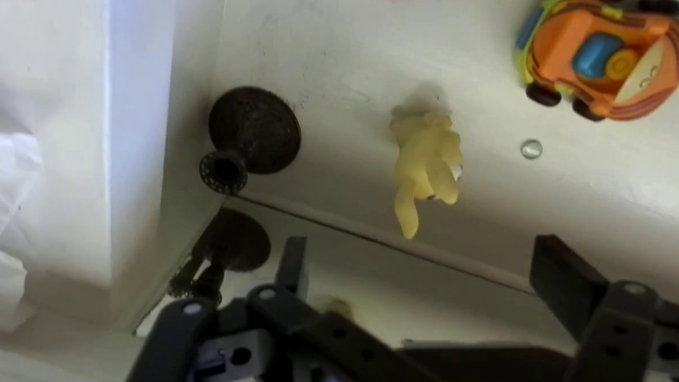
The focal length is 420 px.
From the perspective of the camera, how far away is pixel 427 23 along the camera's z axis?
0.356 metres

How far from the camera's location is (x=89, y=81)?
0.191 meters

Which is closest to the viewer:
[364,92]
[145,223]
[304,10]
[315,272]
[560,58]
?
[145,223]

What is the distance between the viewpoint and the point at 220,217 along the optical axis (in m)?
0.480

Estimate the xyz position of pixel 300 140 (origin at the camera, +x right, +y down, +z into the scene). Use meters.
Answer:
(-0.040, -0.052, 0.430)

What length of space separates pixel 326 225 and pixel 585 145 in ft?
0.901

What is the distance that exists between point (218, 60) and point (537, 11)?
0.280m

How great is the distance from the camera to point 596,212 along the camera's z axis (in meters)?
0.426

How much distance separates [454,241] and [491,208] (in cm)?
5.7

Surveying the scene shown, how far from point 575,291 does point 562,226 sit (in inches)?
13.87

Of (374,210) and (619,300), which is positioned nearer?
(619,300)

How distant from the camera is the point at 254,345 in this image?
113mm

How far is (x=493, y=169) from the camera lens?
0.418 metres

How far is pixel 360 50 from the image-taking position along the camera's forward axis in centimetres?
37.6

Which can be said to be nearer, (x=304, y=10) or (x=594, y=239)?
(x=304, y=10)

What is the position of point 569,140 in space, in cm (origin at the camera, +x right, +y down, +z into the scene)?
(21.5, -4.7, 39.1)

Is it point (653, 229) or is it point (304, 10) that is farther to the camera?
point (653, 229)

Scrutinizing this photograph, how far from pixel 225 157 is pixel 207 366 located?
0.867ft

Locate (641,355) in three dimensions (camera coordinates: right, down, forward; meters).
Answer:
(0.060, 0.033, 0.083)

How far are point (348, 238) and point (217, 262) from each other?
0.495ft

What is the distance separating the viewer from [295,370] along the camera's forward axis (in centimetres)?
9.8

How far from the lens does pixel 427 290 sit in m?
0.511

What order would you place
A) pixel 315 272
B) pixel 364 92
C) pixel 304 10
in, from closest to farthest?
pixel 304 10 < pixel 364 92 < pixel 315 272
